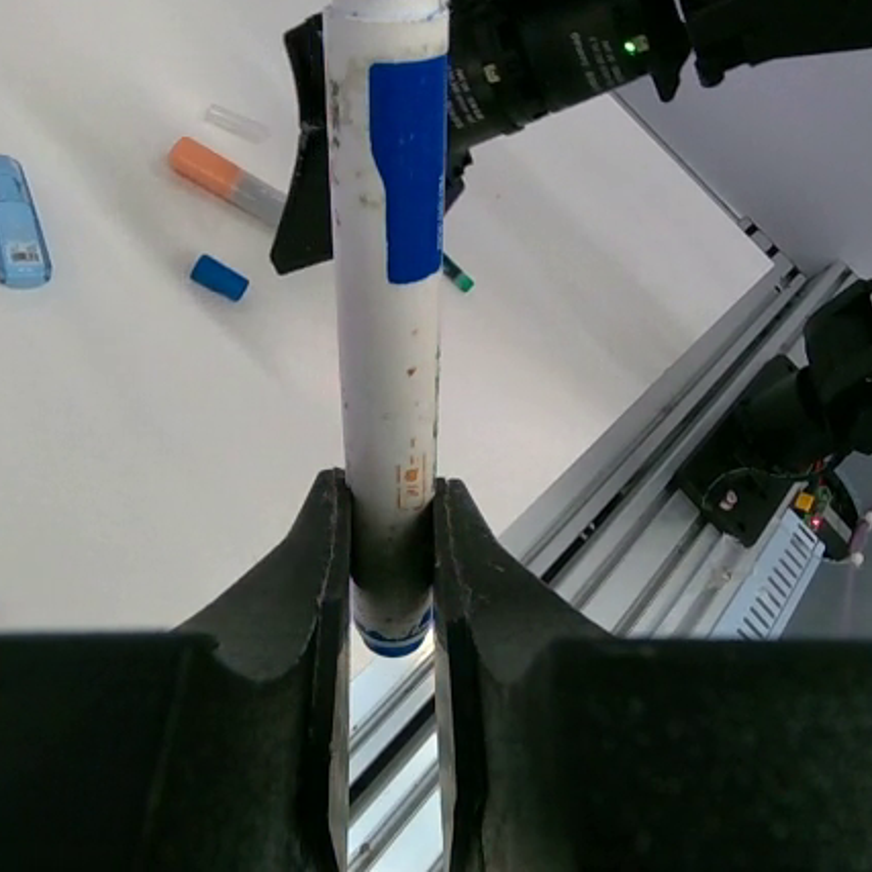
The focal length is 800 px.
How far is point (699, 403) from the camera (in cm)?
60.9
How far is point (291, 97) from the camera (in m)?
0.58
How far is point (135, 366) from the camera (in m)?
0.42
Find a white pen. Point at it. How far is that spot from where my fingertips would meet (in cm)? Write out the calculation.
Where the fingertips would meet: at (403, 493), depth ≈ 14.9 cm
White pen: at (380, 301), depth ≈ 10.7 cm
Forward = object depth - fingertip depth = 10.7 - 14.9 = -4.2 cm
Right of the fingertips ≈ -0.2 cm
Down from the fingertips ≈ -3.1 cm
Straight-line distance = √(forward² + right² + down²) = √((-4.2)² + (-0.2)² + (-3.1)²) = 5.2 cm
